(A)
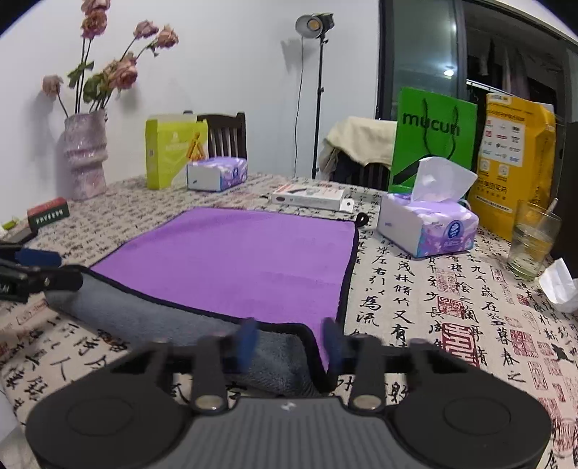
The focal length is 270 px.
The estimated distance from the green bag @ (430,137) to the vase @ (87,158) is 81.8 centimeters.
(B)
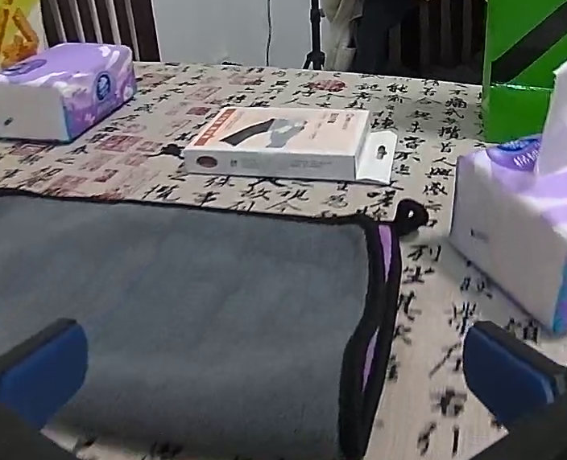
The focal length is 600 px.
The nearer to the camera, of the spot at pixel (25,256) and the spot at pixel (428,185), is the spot at pixel (25,256).
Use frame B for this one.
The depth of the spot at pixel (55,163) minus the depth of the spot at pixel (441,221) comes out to 11.2 centimeters.
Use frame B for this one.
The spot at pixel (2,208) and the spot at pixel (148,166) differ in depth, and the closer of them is the spot at pixel (2,208).
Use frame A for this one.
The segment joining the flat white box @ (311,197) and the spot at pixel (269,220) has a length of 12.1 centimeters.
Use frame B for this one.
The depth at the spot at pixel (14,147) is 53.0 centimeters.
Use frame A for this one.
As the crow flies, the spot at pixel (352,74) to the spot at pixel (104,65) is 160.5 centimeters.
